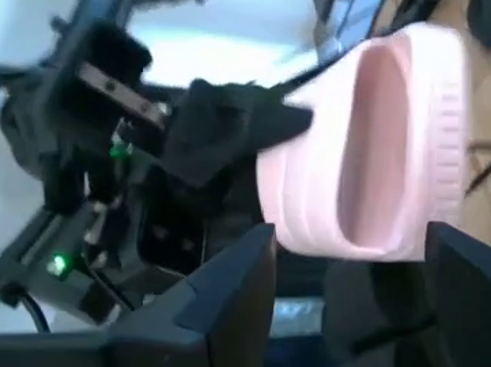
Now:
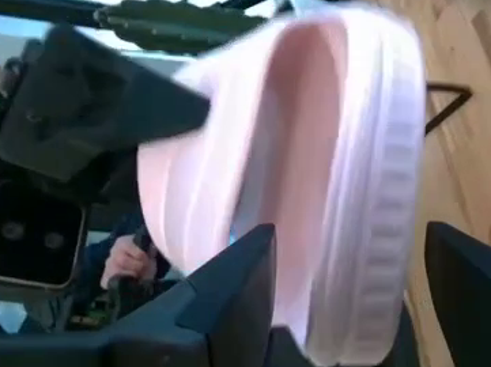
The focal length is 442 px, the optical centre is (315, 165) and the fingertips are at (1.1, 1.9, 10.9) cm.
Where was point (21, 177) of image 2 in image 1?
[165, 193]
